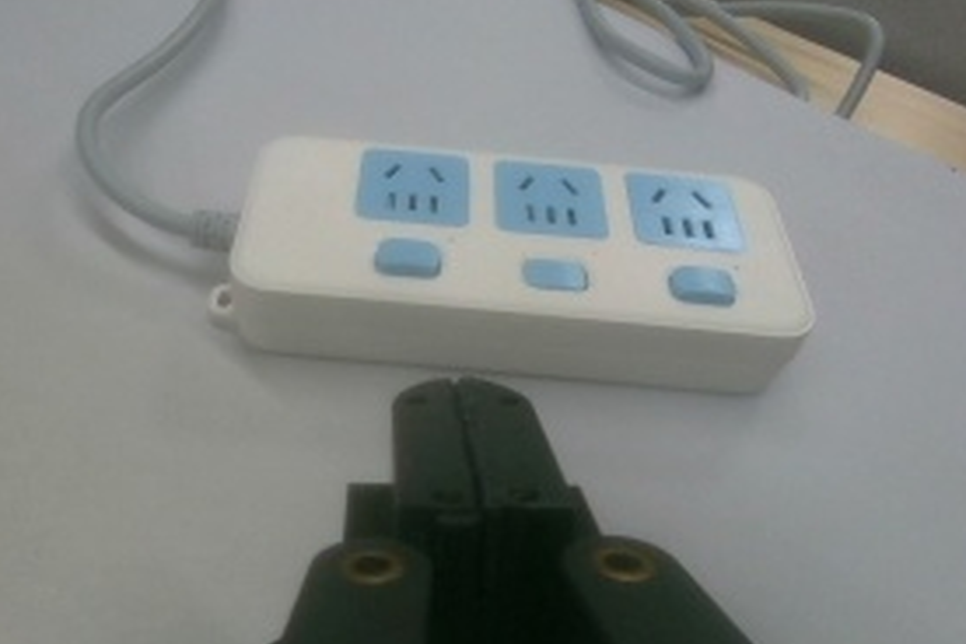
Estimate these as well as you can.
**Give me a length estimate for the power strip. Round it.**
16 cm

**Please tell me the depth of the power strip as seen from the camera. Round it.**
22 cm

